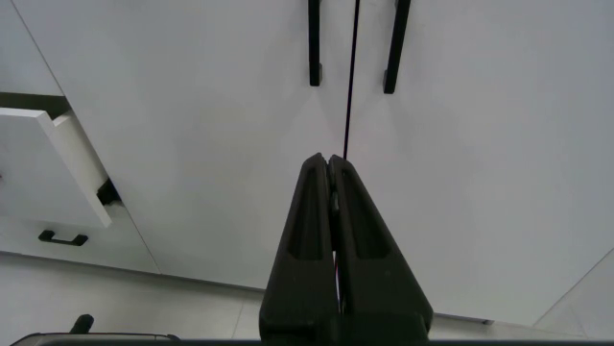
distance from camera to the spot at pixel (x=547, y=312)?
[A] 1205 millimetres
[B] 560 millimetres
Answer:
B
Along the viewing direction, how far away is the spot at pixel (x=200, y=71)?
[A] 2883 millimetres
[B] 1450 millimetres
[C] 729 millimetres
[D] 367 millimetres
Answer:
D
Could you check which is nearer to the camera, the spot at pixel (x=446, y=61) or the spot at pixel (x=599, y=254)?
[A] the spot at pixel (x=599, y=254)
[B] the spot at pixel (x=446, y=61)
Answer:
B
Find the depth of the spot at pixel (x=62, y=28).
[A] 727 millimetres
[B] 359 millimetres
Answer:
B
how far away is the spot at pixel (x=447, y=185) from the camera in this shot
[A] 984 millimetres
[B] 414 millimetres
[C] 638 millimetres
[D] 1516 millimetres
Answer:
B
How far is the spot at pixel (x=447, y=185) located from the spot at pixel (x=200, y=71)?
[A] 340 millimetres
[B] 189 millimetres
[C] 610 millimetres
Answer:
A
